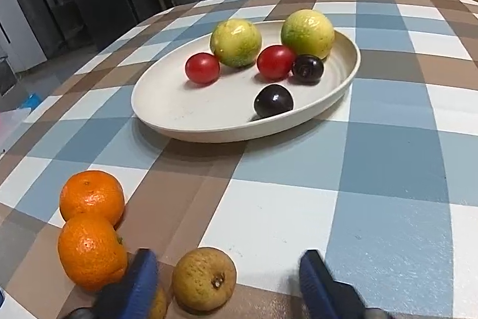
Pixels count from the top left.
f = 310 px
the brown round fruit at x=205, y=276_width: 0.027 metres
the cream plate vs the dark plum-like fruit at x=275, y=99 nearer camera: the dark plum-like fruit
